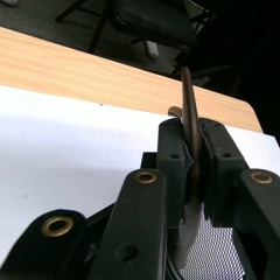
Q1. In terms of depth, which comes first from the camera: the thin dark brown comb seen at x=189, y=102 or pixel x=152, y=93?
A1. the thin dark brown comb seen at x=189, y=102

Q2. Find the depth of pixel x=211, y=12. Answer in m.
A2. 1.10 m

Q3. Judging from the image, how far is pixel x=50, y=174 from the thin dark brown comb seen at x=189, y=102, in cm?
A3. 18 cm

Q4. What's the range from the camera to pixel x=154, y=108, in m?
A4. 0.39 m

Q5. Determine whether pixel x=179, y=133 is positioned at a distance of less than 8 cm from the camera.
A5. no

